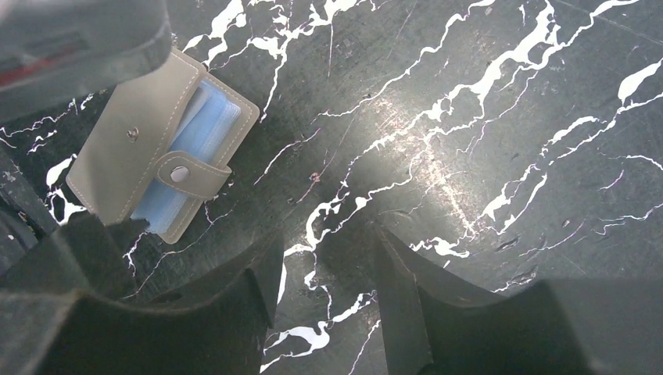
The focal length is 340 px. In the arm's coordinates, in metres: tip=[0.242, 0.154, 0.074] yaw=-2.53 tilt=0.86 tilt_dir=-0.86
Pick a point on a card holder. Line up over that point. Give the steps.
Card holder: at (176, 121)
Where the gripper would land: (339, 219)
Offset right in the picture ~ -0.081 m
Offset up in the picture ~ 0.054 m
Picture right, in the arm's axes = (cos(yaw), sin(yaw)) = (cos(-2.53), sin(-2.53)) = (-0.819, -0.574)
Picture up, in the arm's axes = (-sin(yaw), cos(yaw)) = (0.574, -0.819)
Move = offset right * picture right + offset up * picture up = -0.081 * (-0.819, -0.574) + 0.054 * (0.574, -0.819) = (0.097, 0.002) m
New position = tip + move = (0.242, 0.154) + (0.097, 0.002) = (0.339, 0.156) m
Length of the move = sqrt(0.097**2 + 0.002**2) = 0.097 m
Lined up before moving (within 0.02 m)? 0.097 >= 0.02, so no
